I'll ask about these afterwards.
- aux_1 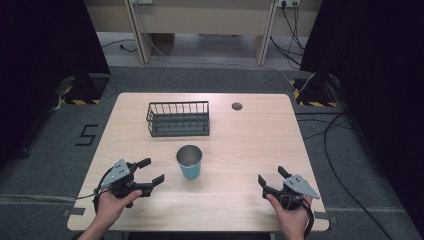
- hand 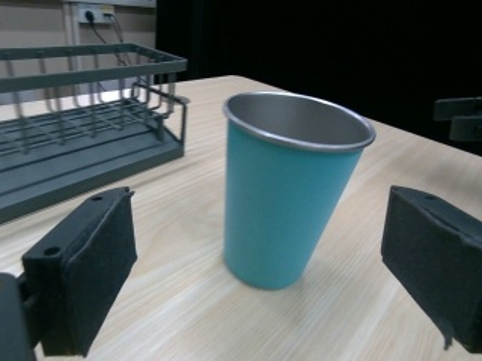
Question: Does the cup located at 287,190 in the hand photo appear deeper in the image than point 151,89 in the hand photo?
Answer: no

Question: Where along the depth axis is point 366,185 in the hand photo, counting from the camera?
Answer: 36.8 cm

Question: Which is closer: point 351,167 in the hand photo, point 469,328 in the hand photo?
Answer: point 469,328 in the hand photo

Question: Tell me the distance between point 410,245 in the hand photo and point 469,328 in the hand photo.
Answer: 2.3 cm

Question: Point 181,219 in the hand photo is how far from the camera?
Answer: 26.8 cm

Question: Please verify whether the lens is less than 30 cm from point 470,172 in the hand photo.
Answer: no

